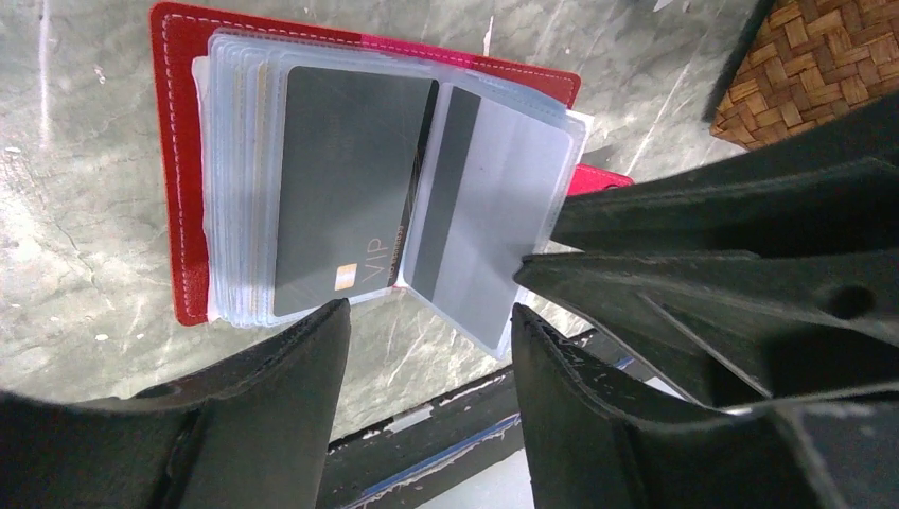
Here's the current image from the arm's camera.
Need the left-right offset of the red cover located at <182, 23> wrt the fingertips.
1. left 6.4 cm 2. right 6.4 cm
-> 1
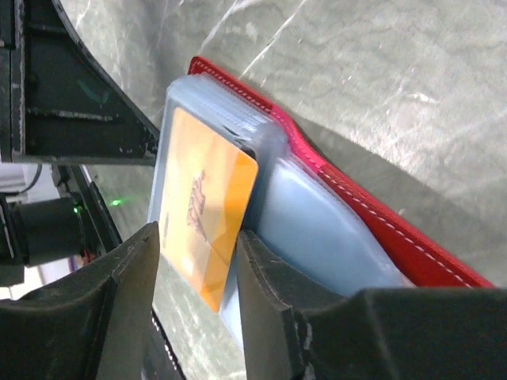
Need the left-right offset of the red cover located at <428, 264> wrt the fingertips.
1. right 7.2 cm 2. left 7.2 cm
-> 1
